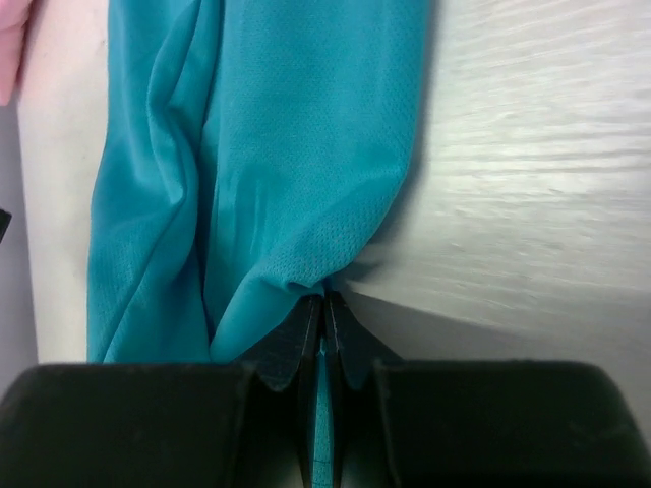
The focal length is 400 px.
The distance between the lens and the surface at (208, 64) is 182 mm.
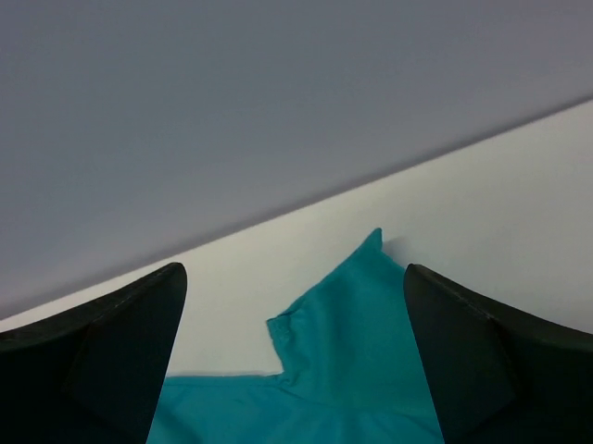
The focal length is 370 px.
The distance between the lens and the surface at (96, 339) is 85 mm.
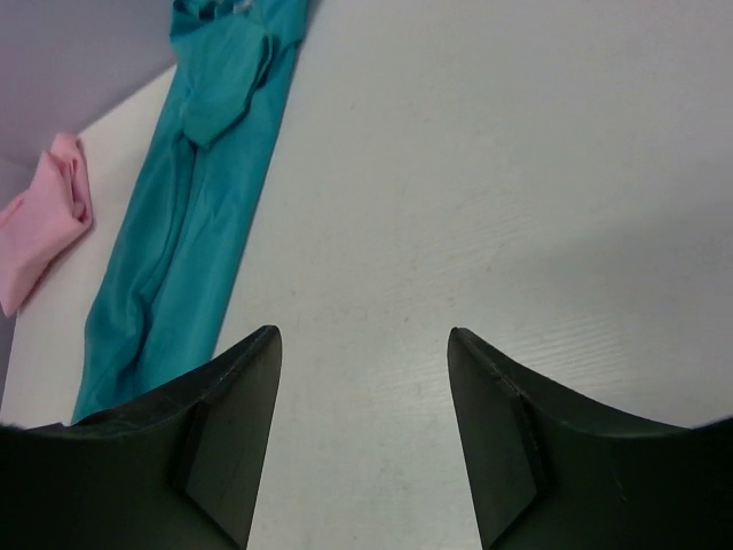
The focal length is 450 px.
The distance between the lens and the surface at (383, 382) is 336 mm.
